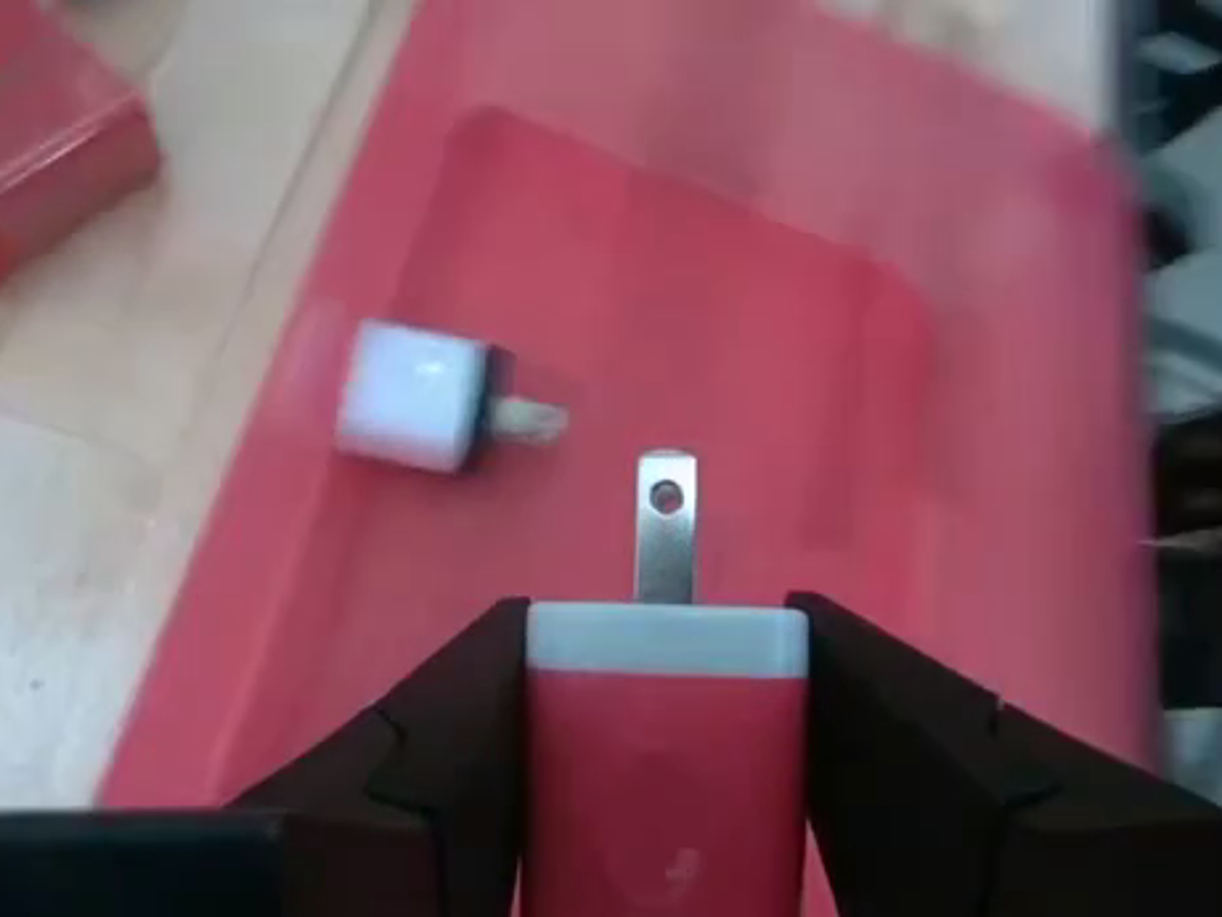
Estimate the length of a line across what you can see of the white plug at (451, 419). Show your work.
Actual size ≈ 3.1 cm
Opposite edges: (440, 471), (469, 341)
Apparent size = √((469 − 440)² + (471 − 341)²) = 133 px
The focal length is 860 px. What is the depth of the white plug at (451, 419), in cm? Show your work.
Depth = focal length × actual size / apparent size = 860 × 3.1 / 133 = 20.0 cm
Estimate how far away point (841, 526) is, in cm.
25.0
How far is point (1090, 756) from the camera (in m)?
0.065
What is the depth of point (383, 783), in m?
0.061
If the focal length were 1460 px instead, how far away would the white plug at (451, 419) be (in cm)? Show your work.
Depth = focal length × actual size / apparent size = 1460 × 3.1 / 133 = 34.0 cm
